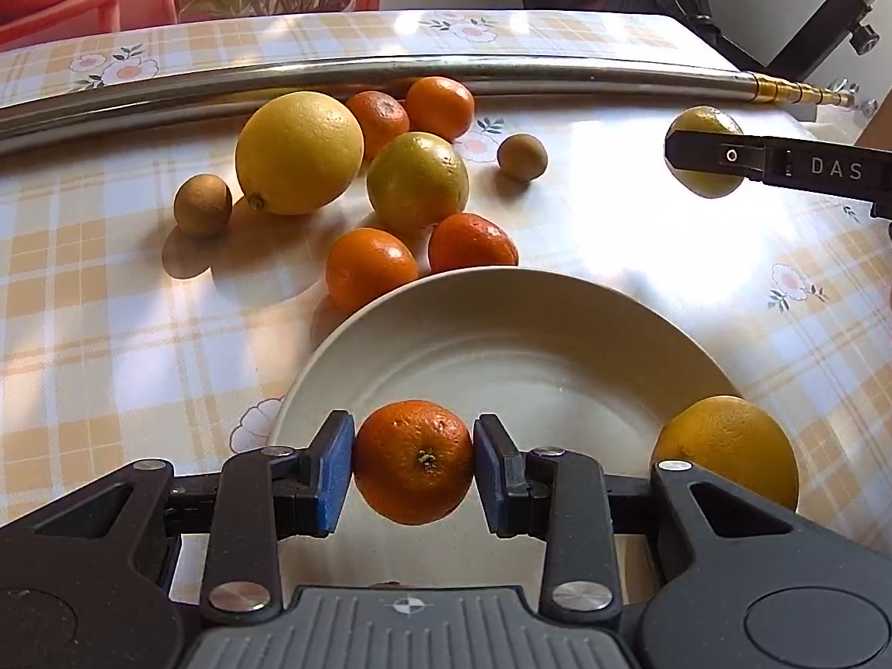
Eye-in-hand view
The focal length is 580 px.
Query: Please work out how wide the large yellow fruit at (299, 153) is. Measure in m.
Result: 0.056
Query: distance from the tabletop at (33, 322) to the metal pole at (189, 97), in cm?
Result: 14.5
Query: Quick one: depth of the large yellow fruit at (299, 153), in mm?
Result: 235
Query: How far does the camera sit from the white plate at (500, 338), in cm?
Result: 23.2
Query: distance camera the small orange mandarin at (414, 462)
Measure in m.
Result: 0.132
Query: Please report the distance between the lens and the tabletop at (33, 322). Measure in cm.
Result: 20.5
